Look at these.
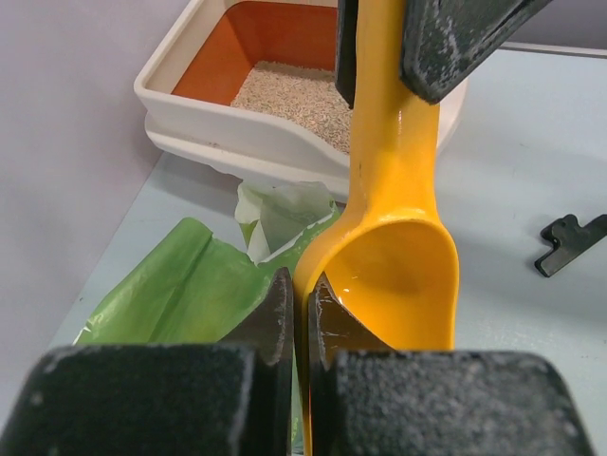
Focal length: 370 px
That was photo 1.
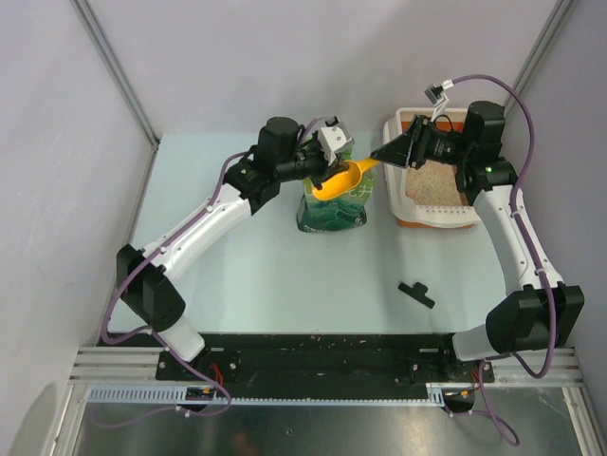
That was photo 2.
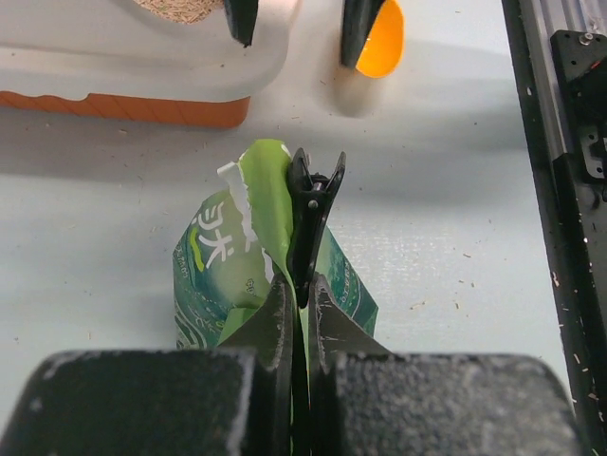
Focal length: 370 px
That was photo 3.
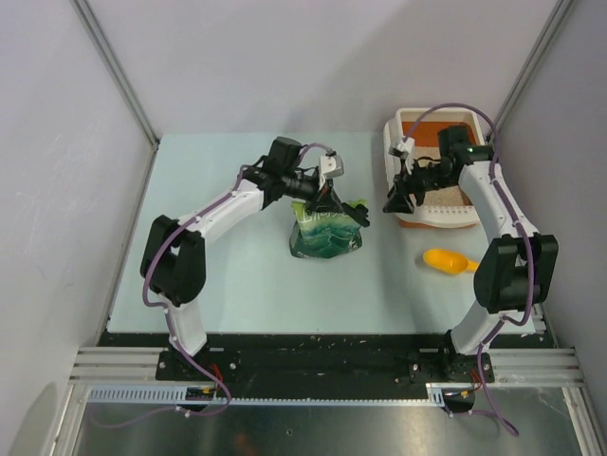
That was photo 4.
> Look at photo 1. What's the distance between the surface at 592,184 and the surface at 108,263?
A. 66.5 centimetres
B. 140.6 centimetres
A
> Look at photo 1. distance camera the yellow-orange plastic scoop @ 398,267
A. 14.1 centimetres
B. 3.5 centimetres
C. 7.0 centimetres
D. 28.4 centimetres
A
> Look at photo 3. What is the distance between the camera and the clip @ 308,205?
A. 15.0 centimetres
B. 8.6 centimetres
A
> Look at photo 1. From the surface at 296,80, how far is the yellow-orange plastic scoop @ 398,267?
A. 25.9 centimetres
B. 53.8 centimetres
B
